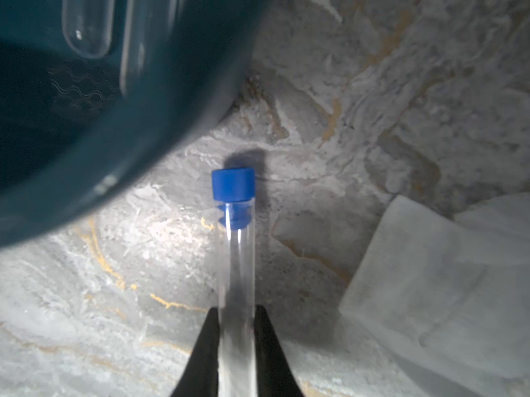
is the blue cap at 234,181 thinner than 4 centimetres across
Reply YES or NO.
YES
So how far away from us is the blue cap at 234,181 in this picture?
about 7.6 centimetres
